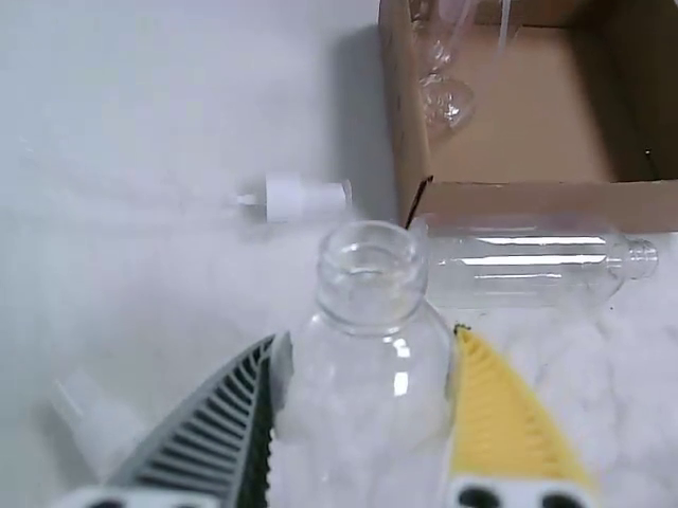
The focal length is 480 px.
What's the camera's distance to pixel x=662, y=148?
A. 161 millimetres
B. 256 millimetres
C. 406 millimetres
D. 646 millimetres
B. 256 millimetres

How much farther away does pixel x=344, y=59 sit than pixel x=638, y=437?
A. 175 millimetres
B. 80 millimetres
B. 80 millimetres

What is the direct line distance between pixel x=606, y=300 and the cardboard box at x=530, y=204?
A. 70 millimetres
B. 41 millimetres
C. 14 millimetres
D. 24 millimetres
A. 70 millimetres

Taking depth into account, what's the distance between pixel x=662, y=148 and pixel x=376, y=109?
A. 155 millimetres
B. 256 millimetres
A. 155 millimetres

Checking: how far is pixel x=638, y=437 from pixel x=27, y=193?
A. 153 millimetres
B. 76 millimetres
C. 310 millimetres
C. 310 millimetres

